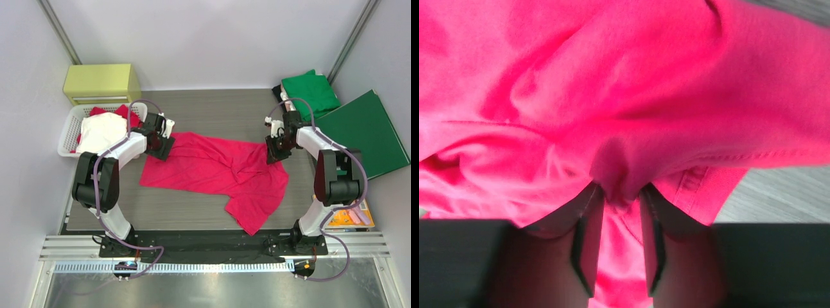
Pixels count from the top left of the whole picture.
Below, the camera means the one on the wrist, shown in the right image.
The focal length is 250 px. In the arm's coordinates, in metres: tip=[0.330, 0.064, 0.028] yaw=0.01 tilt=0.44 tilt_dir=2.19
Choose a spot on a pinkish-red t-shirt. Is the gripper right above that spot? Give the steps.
Pinkish-red t-shirt: at (612, 96)
Spot straight below the gripper: (620, 184)
Error right in the image ~ -0.005 m
Error up in the image ~ 0.051 m
Image right, in the arm's axes = (cos(yaw), sin(yaw)) = (cos(0.01), sin(0.01)) = (1.000, 0.010)
Image up, in the arm's axes = (-sin(yaw), cos(yaw)) = (-0.010, 1.000)
Move = error right * image right + error up * image up = -0.005 * (1.000, 0.010) + 0.051 * (-0.010, 1.000) = (-0.006, 0.051) m
Goal = tip + move = (0.330, 0.064) + (-0.006, 0.051) = (0.324, 0.115) m
Distance to move = sqrt((-0.006)**2 + 0.051**2) = 0.051 m
Lined up (within 0.02 m)? 0.051 >= 0.02, so no
